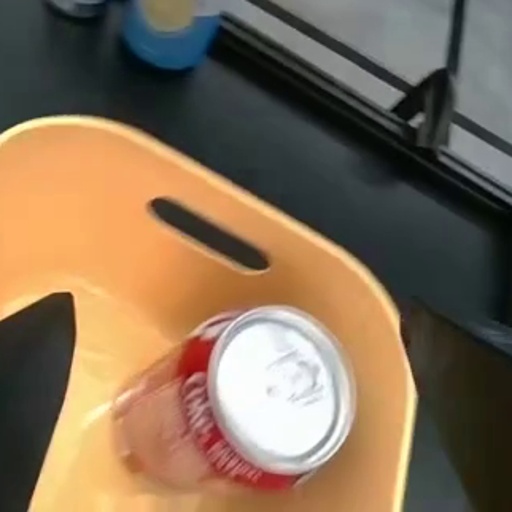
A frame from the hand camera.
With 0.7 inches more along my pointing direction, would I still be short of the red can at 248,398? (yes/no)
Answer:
yes
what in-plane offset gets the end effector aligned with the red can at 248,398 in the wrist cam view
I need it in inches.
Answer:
right by 0.4 inches; down by 2.2 inches
